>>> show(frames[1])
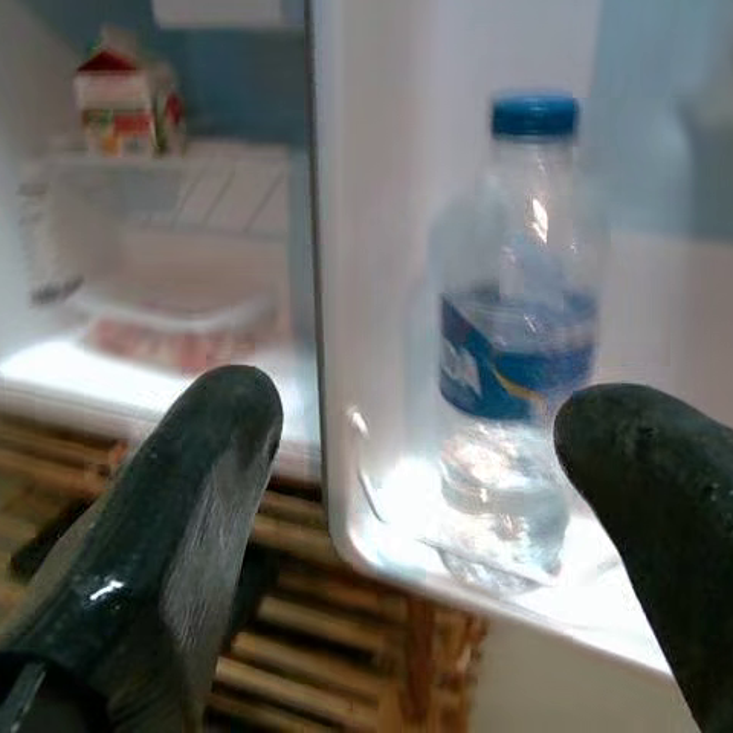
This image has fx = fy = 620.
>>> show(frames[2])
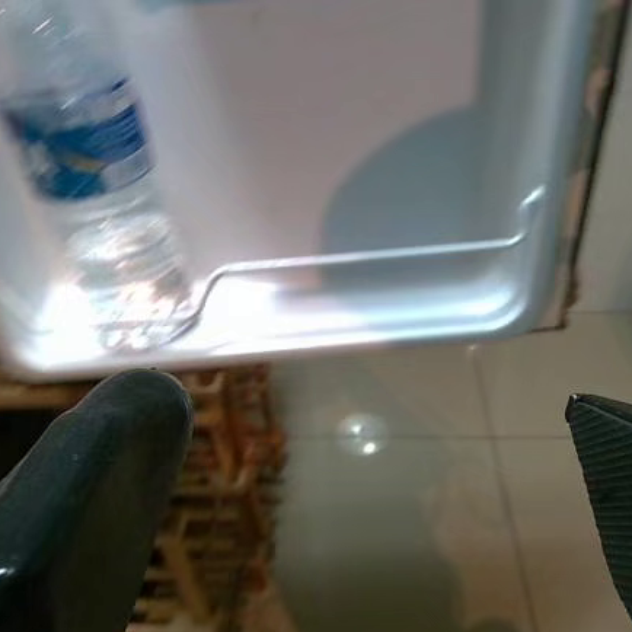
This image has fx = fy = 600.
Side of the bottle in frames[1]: right.
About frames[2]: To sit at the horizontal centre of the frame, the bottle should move right.
